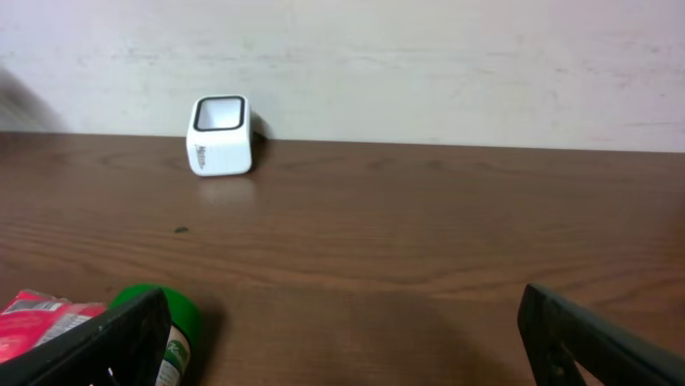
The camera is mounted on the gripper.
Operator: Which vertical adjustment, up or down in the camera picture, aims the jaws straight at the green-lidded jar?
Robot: Down
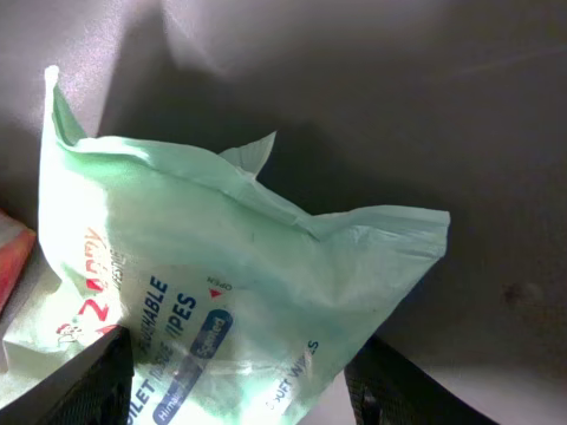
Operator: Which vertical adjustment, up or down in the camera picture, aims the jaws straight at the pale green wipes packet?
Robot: Up
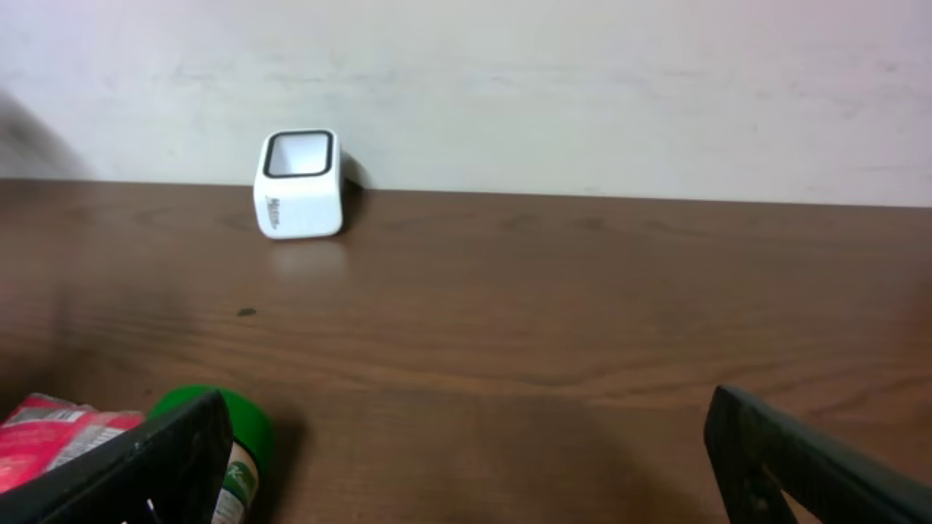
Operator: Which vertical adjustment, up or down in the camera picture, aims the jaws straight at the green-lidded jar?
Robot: Down
